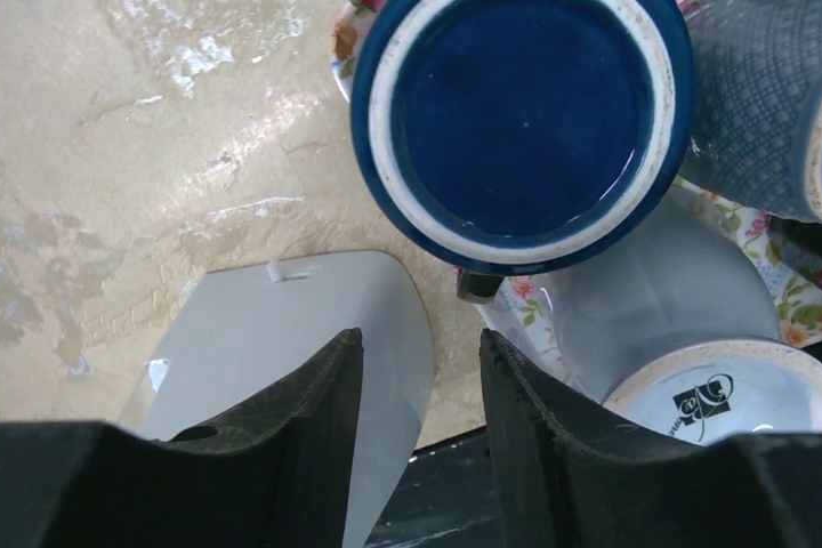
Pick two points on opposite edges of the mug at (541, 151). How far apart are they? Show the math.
True size ≈ 7.3 cm
Edge pixels: (355, 151), (684, 151)
Size in pixels = 684 - 355 = 329 px
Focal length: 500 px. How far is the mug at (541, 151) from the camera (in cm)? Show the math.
Distance = focal length * true size / size in pixels = 500 * 7.3 / 329 = 11.1 cm
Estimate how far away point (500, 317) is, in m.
0.241
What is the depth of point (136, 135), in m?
0.218
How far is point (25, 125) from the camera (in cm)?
22.2
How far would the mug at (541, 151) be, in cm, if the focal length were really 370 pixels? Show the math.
Distance = focal length * true size / size in pixels = 370 * 7.3 / 329 = 8.2 cm
